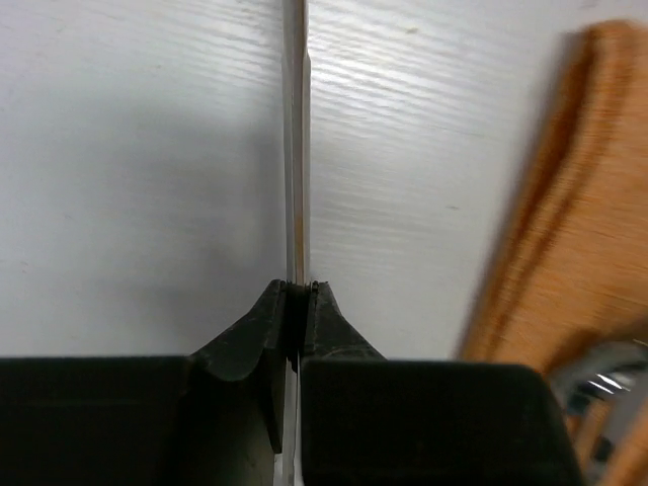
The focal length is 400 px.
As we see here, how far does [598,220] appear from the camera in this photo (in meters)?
0.146

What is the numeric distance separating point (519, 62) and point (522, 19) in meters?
0.014

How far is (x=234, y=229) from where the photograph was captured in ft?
0.493

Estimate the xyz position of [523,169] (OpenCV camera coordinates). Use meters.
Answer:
(0.082, -0.031, 0.156)

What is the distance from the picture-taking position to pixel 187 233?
148 mm

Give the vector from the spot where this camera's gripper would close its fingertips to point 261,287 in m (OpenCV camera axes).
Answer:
(-0.016, -0.001, 0.009)

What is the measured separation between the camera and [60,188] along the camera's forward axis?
0.138 meters

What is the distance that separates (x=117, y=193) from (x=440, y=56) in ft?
0.409

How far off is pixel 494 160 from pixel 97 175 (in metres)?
0.147

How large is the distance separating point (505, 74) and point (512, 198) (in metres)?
0.048

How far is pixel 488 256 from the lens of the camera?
0.166 m

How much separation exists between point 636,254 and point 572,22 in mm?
94

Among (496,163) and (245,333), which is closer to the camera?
(245,333)

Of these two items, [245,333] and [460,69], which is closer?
[245,333]

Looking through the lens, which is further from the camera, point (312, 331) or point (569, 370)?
point (569, 370)

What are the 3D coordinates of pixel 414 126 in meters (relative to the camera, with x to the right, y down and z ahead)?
(0.036, -0.044, 0.146)

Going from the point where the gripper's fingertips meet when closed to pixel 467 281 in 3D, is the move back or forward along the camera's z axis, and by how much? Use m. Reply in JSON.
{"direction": "forward", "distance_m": 0.019}

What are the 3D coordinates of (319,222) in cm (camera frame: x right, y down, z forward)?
(0.1, -0.9, 15.3)

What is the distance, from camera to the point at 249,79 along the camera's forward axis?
5.30 inches

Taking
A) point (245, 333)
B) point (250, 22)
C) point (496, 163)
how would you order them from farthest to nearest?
point (496, 163)
point (250, 22)
point (245, 333)

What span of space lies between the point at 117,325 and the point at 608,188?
190mm

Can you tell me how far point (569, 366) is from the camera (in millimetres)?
170

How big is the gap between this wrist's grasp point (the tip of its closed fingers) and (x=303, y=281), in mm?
9

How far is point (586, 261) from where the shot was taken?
15.5 centimetres

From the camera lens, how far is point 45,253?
144 millimetres

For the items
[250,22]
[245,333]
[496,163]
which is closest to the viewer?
[245,333]

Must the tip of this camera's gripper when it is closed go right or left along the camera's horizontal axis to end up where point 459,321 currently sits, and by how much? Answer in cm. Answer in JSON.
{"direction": "right", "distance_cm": 6.8}
